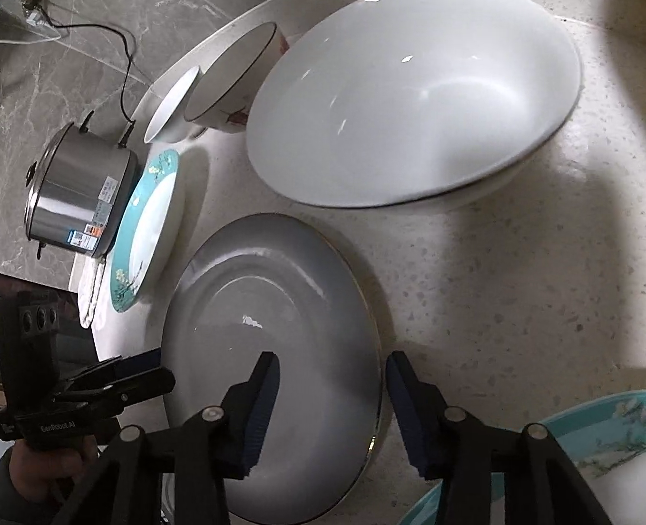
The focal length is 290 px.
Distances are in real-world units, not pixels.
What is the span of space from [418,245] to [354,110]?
104 mm

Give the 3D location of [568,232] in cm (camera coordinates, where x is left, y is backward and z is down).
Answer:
(-10.6, -9.2, -1.5)

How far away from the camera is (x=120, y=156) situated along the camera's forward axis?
17.70 inches

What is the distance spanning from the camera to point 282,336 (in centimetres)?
16.6

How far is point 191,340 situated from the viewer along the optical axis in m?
0.22

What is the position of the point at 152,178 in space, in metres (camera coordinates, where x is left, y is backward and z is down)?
(0.239, -0.349, -0.122)

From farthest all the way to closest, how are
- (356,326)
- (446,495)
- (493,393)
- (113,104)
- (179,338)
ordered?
(113,104), (179,338), (356,326), (493,393), (446,495)

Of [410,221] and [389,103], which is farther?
[389,103]

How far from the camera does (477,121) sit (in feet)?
0.43

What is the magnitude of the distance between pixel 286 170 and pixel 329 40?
103 millimetres

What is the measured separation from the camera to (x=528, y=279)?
0.328 ft

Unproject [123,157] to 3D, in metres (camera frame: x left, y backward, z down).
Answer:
(0.398, -0.458, -0.218)

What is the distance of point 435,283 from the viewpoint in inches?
4.88

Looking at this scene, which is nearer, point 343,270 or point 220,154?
point 343,270

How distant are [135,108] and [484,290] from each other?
2.811 ft

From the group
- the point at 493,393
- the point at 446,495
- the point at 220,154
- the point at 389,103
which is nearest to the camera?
the point at 446,495

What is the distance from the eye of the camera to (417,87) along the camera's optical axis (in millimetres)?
158

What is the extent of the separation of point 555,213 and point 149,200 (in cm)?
45.2

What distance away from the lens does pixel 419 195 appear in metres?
0.07

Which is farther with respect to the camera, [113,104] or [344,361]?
[113,104]

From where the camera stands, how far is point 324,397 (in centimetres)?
13.9

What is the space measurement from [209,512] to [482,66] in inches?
9.18

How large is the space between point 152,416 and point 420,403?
1.007ft
